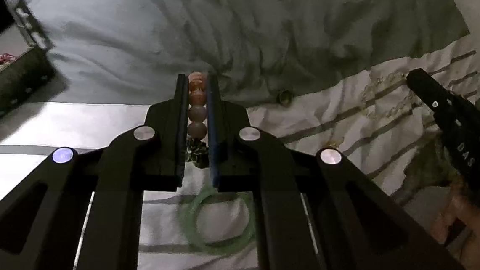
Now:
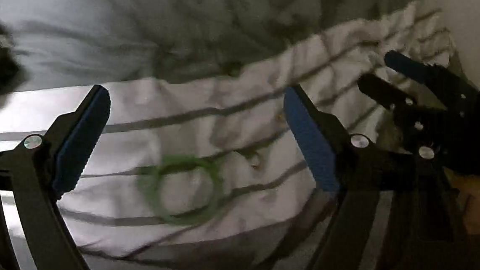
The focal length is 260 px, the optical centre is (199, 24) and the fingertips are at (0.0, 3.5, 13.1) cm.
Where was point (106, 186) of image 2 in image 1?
[146, 214]
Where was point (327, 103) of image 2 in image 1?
[366, 141]
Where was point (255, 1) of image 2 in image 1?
[310, 27]
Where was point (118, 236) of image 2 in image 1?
[152, 263]
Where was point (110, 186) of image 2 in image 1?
[149, 214]
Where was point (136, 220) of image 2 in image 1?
[171, 247]
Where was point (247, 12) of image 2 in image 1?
[303, 38]
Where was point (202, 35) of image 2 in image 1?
[256, 59]
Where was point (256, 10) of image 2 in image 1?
[312, 37]
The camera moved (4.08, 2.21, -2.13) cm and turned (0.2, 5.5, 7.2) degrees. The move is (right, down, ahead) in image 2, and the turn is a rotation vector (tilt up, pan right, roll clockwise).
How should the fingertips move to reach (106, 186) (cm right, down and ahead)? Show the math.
In image 1: (146, 214)
Lens distortion: too large to triangulate
Depth by eye ≈ 19.3 cm
Right of the camera ≈ -8.5 cm
Down from the camera ≈ 14.9 cm
Offset = (right, down, depth) - fingertips = (-8.5, 14.9, 19.3) - (0.0, 3.5, 13.1) = (-8.5, 11.4, 6.2) cm
If I closed now, would that point be between the fingertips? no
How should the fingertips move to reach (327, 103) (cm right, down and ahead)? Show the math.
In image 1: (366, 141)
Lens distortion: too large to triangulate
Depth by eye ≈ 30.7 cm
Right of the camera ≈ 17.2 cm
Down from the camera ≈ 10.6 cm
Offset = (right, down, depth) - fingertips = (17.2, 10.6, 30.7) - (0.0, 3.5, 13.1) = (17.2, 7.1, 17.6) cm
If I closed now, would that point be between the fingertips? no
